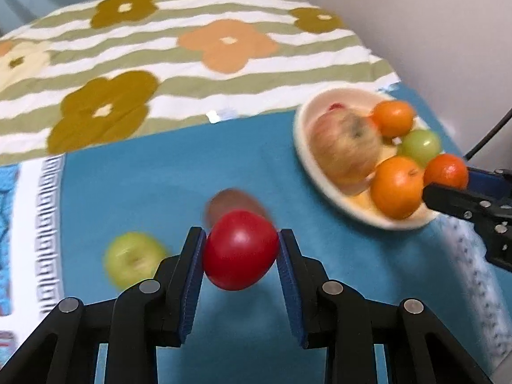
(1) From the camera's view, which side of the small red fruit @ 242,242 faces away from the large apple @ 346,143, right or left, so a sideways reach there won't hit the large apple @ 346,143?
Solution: Left
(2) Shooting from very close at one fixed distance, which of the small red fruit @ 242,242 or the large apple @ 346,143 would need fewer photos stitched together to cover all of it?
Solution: The small red fruit
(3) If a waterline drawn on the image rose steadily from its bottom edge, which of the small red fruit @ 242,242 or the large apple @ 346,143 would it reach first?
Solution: The small red fruit
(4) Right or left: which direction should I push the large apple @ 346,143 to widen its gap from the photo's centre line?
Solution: Right
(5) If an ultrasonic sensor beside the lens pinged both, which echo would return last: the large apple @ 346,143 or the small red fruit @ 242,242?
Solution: The large apple
